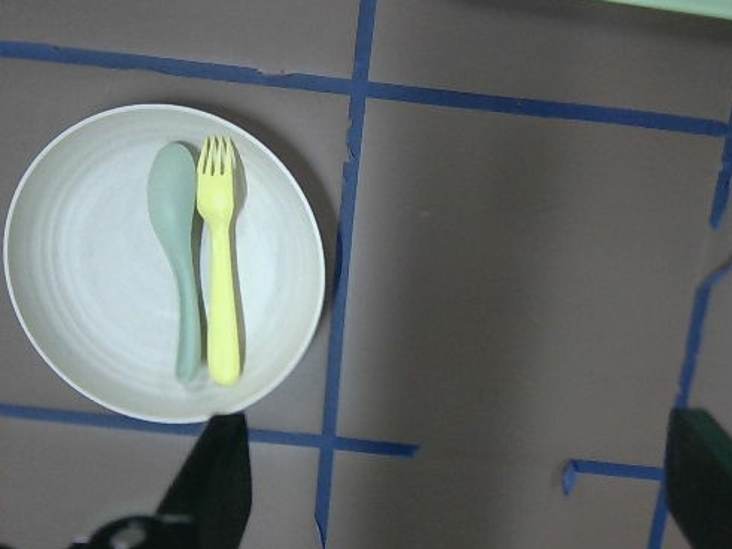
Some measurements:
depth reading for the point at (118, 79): 17 inches.
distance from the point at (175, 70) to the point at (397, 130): 6 inches.
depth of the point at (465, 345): 19 inches.
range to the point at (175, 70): 17 inches.
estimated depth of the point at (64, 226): 18 inches.
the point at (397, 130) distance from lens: 17 inches.
